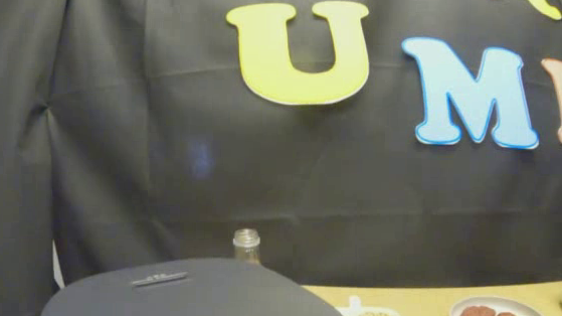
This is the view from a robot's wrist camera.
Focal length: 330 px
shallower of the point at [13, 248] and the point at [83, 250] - the point at [13, 248]
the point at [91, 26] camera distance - 81.0 centimeters
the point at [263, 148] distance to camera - 73.1 centimeters
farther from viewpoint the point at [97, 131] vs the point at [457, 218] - the point at [97, 131]
